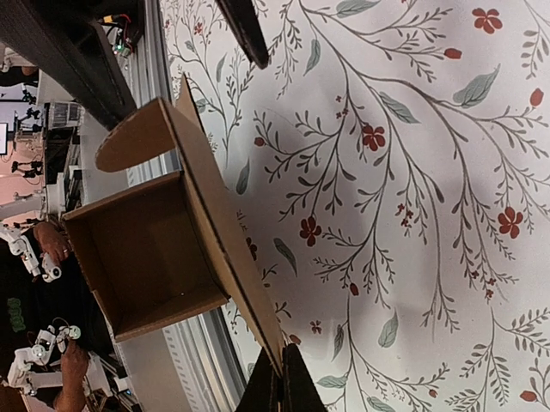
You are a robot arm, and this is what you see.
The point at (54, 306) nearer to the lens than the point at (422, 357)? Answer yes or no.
No.
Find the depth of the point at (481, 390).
~11.5cm.
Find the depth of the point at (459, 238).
~12.9cm.
